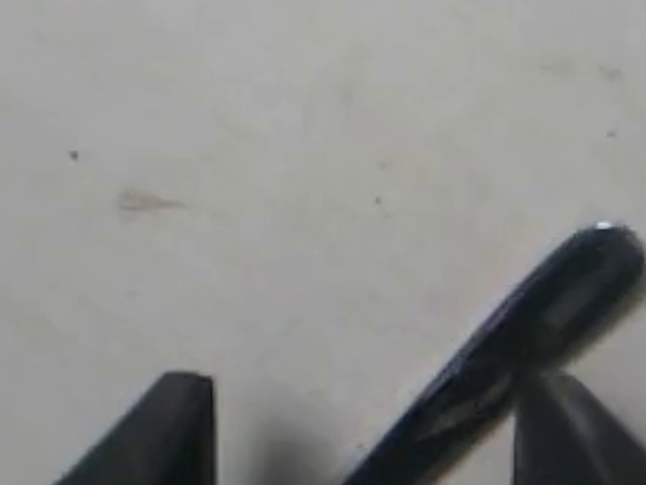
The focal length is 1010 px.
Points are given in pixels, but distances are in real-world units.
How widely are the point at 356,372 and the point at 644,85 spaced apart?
5.6cm

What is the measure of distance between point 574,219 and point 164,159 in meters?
0.059

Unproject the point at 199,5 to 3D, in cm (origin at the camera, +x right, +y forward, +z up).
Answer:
(-1.8, 14.4, 3.4)

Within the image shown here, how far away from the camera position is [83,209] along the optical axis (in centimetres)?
15.1

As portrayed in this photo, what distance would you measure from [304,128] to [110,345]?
4.3cm

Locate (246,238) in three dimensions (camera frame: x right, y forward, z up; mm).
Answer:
(-11, 146, 1)

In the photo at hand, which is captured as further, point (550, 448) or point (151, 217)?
point (151, 217)

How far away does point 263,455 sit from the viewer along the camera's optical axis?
0.149m

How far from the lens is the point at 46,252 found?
6.02 inches

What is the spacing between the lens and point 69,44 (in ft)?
0.489

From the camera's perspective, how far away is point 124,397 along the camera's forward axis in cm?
15.3

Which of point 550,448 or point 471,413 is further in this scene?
point 471,413

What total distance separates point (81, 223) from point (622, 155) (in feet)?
0.255

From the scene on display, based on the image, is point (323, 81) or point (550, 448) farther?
point (323, 81)

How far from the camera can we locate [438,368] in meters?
0.142

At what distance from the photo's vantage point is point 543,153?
13.6 centimetres

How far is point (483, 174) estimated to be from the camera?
13.8 centimetres

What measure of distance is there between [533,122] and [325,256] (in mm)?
35

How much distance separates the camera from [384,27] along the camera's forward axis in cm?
13.9

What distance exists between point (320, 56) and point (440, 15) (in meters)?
0.018

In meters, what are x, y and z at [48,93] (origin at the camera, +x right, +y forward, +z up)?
(-0.040, 0.151, 0.022)
